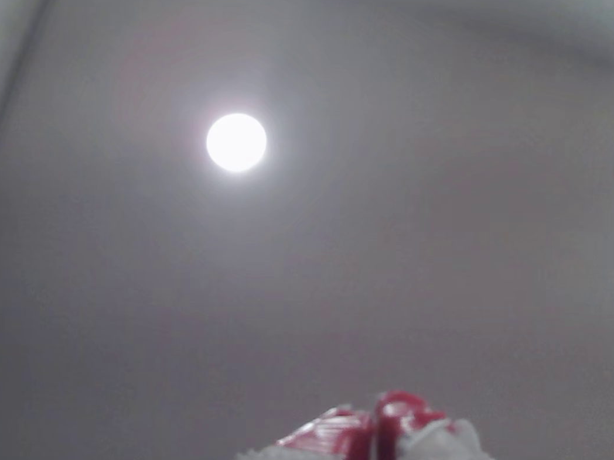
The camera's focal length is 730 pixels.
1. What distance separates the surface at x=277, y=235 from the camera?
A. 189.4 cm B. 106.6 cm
B. 106.6 cm
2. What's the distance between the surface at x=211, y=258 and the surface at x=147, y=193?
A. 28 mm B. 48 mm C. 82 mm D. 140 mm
D. 140 mm
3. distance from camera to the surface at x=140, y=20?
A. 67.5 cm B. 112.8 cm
B. 112.8 cm
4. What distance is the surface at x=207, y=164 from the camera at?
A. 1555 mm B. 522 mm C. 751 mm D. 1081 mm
D. 1081 mm
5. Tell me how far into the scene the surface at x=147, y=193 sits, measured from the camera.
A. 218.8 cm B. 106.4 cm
B. 106.4 cm
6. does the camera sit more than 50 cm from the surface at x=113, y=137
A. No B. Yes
B. Yes
